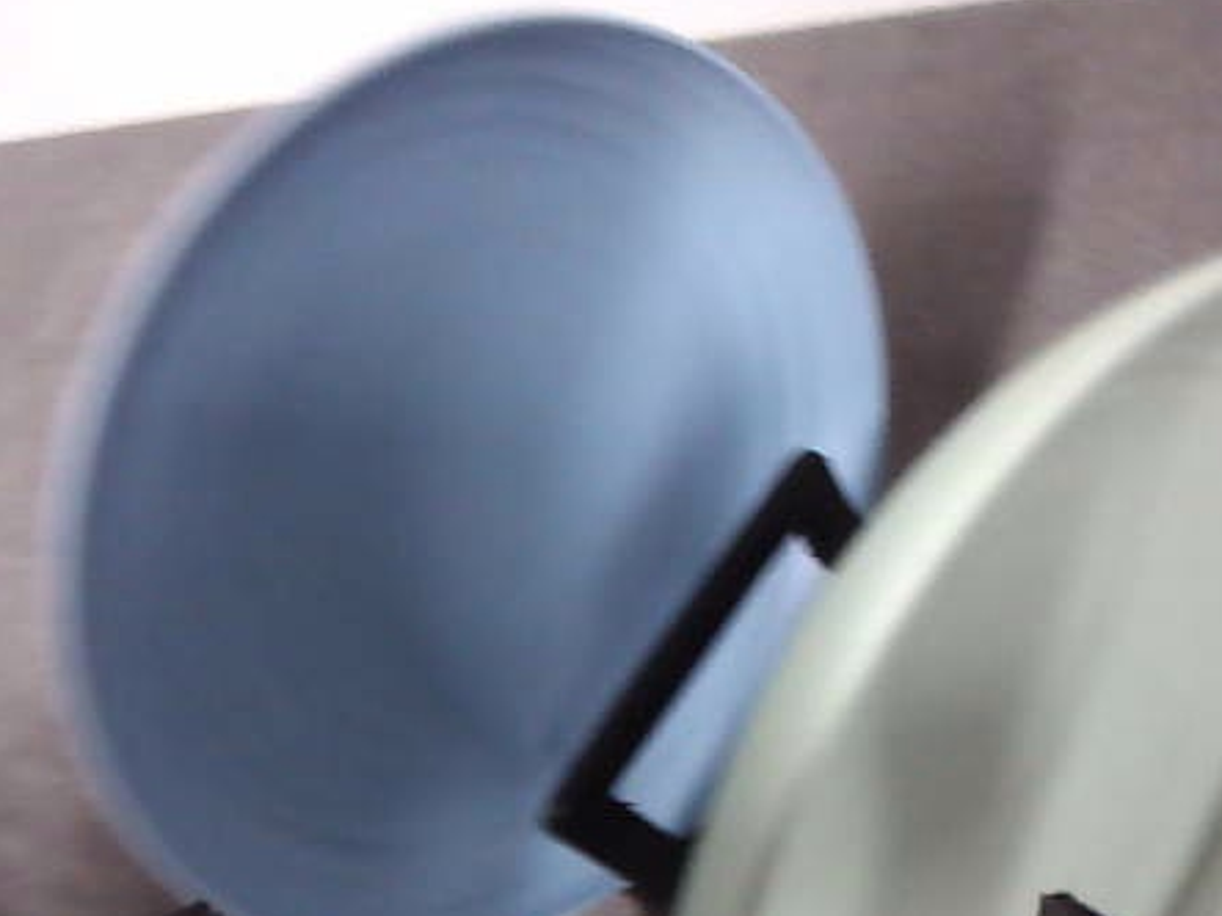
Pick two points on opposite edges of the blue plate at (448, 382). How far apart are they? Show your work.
Real span ≈ 19.1 cm
Edge pixels: (179, 890), (708, 53)
Span in the image = √((708 − 179)² + (890 − 53)²) = 990 px
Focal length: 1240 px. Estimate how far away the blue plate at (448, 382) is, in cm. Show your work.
Distance from the camera = focal length × real span ÷ span in the image = 1240 × 19.1 ÷ 990 = 23.9 cm
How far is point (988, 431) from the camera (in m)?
0.146
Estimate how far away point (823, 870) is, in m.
0.171
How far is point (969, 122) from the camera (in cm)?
39.0
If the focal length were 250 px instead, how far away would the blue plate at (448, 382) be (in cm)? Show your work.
Distance from the camera = focal length × real span ÷ span in the image = 250 × 19.1 ÷ 990 = 4.8 cm
